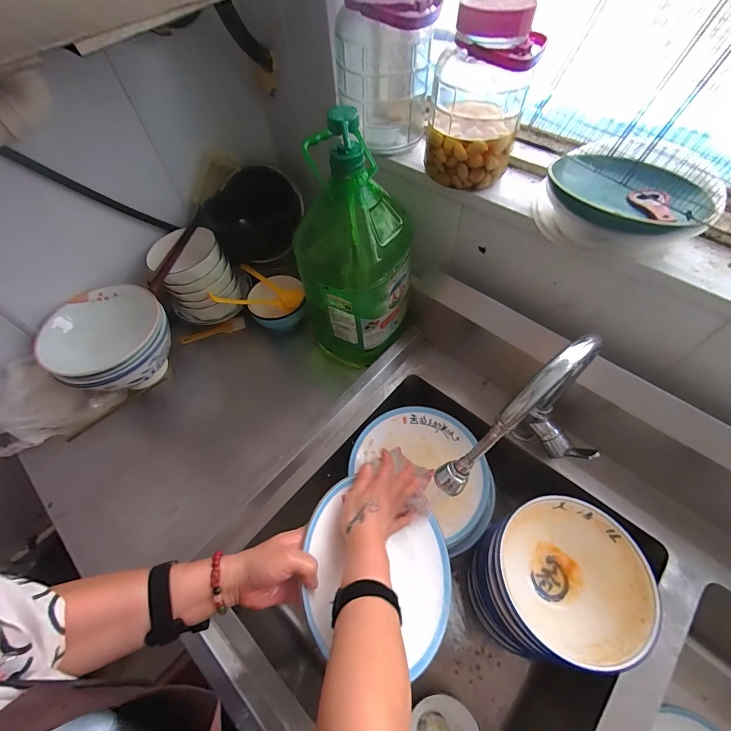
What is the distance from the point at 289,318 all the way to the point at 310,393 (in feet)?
0.573

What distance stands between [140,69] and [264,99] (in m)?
0.237

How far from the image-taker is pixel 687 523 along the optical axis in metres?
0.576

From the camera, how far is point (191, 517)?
2.080 ft

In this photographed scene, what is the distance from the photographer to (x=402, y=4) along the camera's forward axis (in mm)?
511

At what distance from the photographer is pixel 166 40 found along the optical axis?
633 millimetres

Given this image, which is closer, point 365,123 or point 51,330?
point 365,123

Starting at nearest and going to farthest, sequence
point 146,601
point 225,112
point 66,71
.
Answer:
point 146,601 < point 66,71 < point 225,112

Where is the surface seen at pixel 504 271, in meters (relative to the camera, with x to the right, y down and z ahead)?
(0.251, -0.168, 0.640)

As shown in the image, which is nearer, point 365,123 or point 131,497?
point 365,123

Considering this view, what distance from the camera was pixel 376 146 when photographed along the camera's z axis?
0.650 meters

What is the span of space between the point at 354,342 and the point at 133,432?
515 millimetres

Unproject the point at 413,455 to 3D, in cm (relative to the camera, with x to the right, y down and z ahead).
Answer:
(8.9, 16.8, 65.9)

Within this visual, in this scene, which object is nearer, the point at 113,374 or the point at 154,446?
the point at 113,374

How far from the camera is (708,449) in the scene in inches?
19.70

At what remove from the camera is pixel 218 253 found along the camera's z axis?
75.1 cm

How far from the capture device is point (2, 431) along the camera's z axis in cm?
65.8

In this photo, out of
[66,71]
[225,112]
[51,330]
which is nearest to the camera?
[66,71]

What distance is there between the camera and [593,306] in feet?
1.846

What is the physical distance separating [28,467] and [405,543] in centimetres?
74.9

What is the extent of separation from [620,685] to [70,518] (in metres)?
0.902

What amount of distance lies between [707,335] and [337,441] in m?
0.579

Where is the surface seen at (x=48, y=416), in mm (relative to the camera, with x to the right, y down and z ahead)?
(-610, 99, 684)
